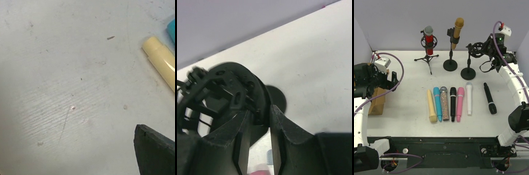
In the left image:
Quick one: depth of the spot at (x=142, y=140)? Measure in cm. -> 13.4 cm from the camera.
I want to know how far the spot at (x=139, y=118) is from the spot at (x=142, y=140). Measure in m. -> It comes to 0.270 m.
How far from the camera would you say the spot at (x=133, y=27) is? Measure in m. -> Around 0.427 m.
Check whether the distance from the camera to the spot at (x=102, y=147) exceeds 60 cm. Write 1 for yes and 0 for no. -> 0
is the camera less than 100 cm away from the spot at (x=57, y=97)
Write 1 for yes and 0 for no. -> 1
